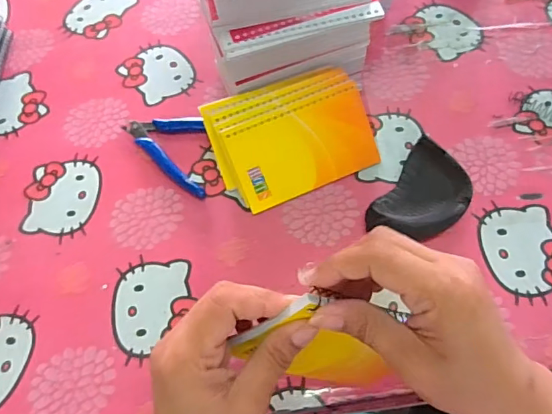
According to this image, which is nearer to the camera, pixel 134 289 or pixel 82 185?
pixel 134 289

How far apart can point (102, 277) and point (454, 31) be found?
44.0cm

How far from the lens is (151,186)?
453 mm

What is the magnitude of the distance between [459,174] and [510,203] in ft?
0.18

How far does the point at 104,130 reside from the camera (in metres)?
0.48

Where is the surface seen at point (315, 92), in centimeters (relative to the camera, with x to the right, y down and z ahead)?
(3.6, -10.4, 41.6)

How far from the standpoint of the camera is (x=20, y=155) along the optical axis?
484mm

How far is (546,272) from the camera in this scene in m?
0.38

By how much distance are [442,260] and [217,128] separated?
0.25 m

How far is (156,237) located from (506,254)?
31.0 cm

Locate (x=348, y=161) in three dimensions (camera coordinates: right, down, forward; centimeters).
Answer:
(6.8, -4.2, 42.9)

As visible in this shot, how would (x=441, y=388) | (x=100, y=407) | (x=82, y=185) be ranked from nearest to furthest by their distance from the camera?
(x=441, y=388) < (x=100, y=407) < (x=82, y=185)

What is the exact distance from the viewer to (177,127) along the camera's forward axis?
1.556 ft

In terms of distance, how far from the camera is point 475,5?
0.51 metres

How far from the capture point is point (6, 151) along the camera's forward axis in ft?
1.61

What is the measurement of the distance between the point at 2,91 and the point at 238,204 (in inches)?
12.00

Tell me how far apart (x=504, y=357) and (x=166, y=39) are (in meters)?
0.47

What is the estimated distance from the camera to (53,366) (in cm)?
39.0

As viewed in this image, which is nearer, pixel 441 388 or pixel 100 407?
pixel 441 388

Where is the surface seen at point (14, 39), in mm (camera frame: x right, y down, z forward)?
(-308, -198, 554)

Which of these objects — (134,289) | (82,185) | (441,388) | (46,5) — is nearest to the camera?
(441,388)

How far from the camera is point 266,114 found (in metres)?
0.41
